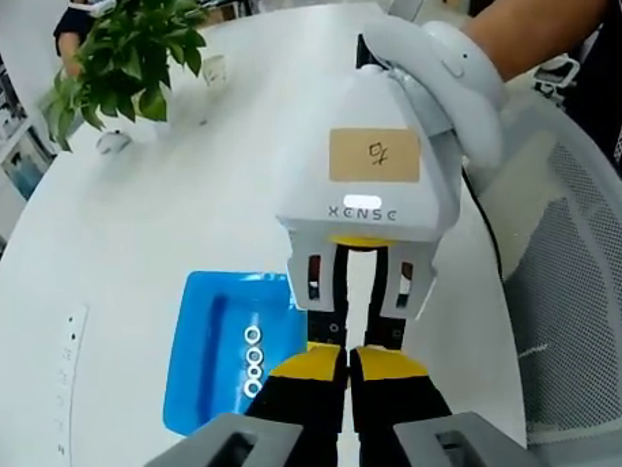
Question: Need depth of the tan label from the camera.
Options: 5.7 cm | 8.0 cm
Answer: 8.0 cm

Question: Find the distance between the blue container at (241, 324) and the tan label at (365, 154).
Options: 26.9 cm | 14.9 cm
Answer: 26.9 cm

Question: I need the length of the tan label.
Options: 2.6 cm | 1.4 cm
Answer: 2.6 cm

